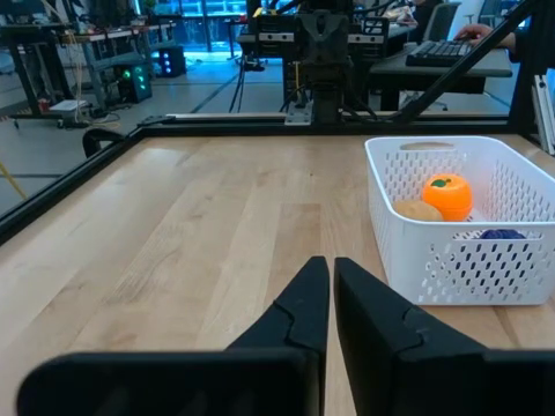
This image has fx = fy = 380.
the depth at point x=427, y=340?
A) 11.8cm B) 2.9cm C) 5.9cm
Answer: C
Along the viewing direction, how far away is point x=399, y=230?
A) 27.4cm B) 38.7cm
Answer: A
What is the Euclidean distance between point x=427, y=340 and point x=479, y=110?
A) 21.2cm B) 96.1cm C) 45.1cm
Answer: B
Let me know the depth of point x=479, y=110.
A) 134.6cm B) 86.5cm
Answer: B
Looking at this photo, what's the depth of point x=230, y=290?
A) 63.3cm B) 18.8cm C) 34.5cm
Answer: C
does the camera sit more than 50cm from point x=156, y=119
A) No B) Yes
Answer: B
